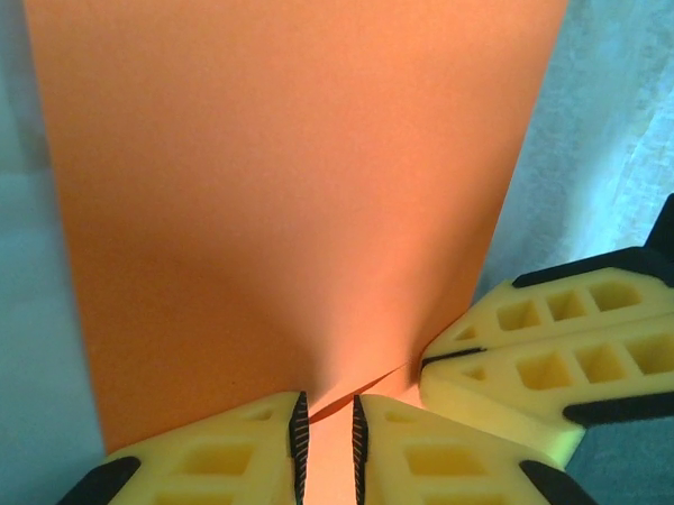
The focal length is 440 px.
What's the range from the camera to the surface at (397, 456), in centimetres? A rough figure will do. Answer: 7cm.
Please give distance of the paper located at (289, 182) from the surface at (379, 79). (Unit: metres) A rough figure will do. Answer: 0.03m.
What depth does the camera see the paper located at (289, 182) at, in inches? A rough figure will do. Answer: 3in.
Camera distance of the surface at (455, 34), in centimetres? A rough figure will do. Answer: 10cm.
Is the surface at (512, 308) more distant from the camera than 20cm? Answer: No.
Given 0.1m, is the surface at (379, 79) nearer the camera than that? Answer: Yes.
